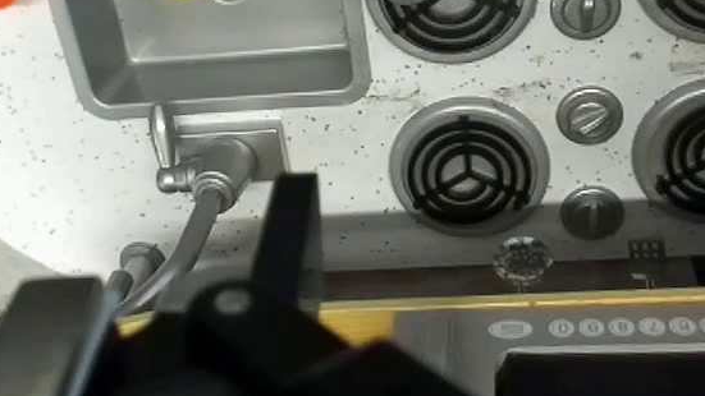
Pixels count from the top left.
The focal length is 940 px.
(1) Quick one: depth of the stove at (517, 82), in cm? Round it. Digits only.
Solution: 73
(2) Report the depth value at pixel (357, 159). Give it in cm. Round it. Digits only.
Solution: 79
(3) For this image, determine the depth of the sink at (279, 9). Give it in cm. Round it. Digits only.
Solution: 79
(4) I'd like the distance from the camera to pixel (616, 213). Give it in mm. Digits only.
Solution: 777
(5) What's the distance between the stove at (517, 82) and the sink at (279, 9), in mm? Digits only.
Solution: 215
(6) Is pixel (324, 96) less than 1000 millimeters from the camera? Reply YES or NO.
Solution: YES
